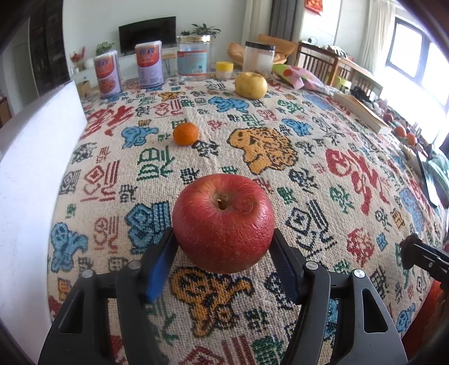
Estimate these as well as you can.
To get to the spot where the small tangerine near (185, 133) is, the plastic jar near (258, 57) should go, by the camera's axes, 13.8 centimetres to the left, 27.5 centimetres down and 16.4 centimetres back.
the small tangerine is the destination; in depth from the camera, the yellow apple near (250, 84) goes closer
the depth move for the wrinkled red apple near (223, 221) to reach the plastic jar, relative to the camera, is farther
In this shot, the vertical image direction of the wrinkled red apple near (223, 221) with respect to the yellow apple near (250, 84) is down.
